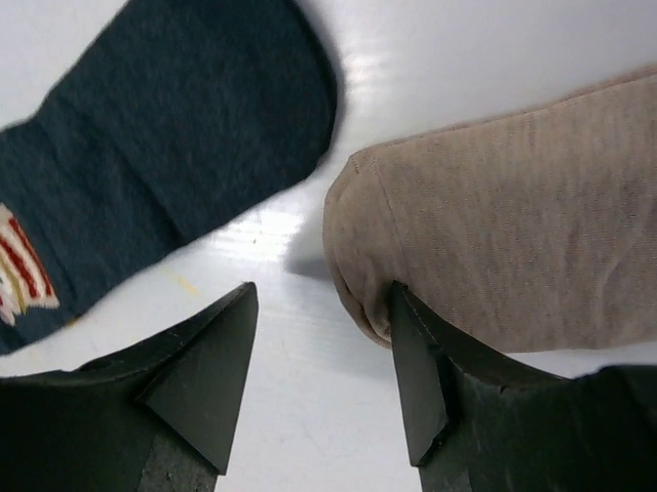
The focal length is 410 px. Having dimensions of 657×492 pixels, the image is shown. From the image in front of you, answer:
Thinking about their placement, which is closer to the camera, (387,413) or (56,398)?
(56,398)

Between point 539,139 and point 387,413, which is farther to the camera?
point 387,413

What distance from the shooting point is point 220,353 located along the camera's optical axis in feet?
0.337

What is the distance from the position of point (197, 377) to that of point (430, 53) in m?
0.106

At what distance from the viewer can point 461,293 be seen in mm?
135

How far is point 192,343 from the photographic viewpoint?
8.9 centimetres

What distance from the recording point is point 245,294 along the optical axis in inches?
5.18

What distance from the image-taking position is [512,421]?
0.049 meters

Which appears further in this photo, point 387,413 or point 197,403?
point 387,413

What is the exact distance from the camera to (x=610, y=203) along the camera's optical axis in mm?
112

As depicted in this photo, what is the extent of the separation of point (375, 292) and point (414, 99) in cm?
6.4

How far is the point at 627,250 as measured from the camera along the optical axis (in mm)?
116

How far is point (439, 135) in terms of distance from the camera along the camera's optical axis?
0.393ft

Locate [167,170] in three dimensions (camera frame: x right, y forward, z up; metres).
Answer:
(-0.063, 0.151, 0.028)

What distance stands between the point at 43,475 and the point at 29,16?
0.176 meters

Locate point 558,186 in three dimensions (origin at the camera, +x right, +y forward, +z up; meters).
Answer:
(0.063, 0.114, 0.017)

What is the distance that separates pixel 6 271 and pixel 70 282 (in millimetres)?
43

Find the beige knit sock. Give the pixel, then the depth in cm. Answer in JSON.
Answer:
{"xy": [513, 226], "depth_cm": 12.2}
